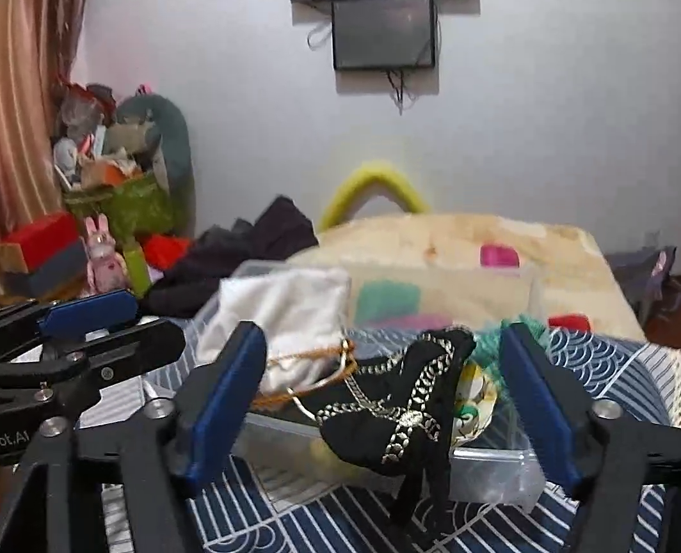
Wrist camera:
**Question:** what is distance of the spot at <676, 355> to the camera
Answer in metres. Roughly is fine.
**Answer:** I'd say 0.27 metres.

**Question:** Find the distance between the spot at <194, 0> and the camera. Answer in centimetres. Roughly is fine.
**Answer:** Looks like 140 centimetres.

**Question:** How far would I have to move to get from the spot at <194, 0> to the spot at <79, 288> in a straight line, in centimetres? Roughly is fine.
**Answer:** I get 133 centimetres.

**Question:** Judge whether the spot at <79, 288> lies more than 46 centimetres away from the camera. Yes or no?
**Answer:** Yes

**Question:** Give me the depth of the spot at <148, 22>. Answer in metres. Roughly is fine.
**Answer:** Somewhere near 1.49 metres.

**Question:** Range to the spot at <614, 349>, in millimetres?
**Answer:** I'd estimate 270 millimetres.

